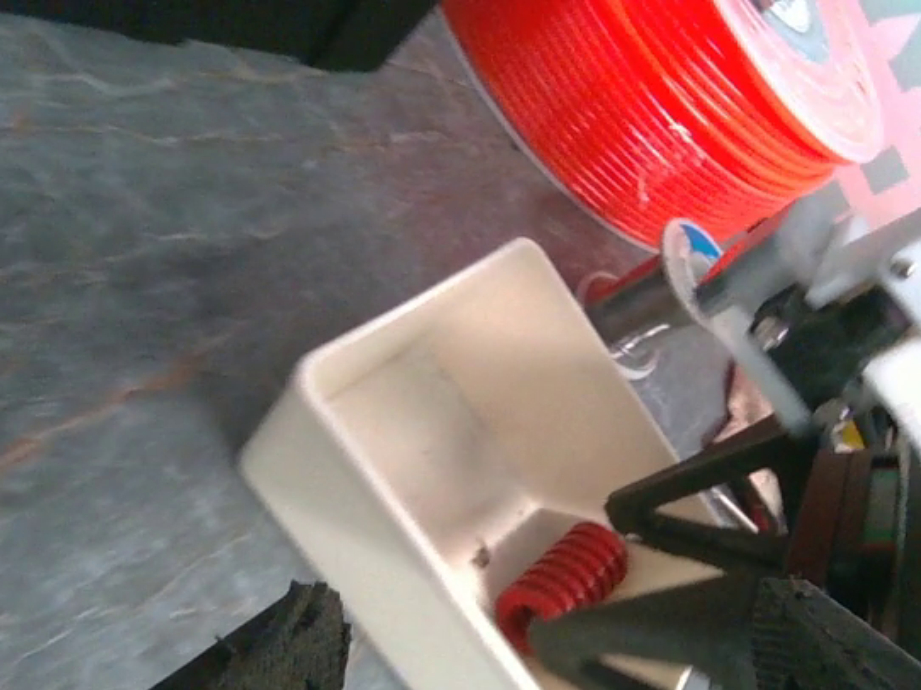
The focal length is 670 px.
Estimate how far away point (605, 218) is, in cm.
39.2
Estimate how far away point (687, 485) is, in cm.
21.3
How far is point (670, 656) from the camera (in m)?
0.15
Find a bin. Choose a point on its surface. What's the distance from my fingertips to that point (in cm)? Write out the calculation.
Where the fingertips would meet: at (559, 648), depth: about 9.5 cm
Bin: at (374, 576), depth: about 18.9 cm
Forward = object depth - fingertip depth = 18.9 - 9.5 = 9.4 cm
Right of the fingertips: about -5.2 cm
Down from the fingertips: about 1.2 cm
Total distance = sqrt(forward^2 + right^2 + down^2) = sqrt(9.4^2 + (-5.2)^2 + 1.2^2) = 10.8 cm
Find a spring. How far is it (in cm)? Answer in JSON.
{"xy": [570, 576], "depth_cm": 24.2}
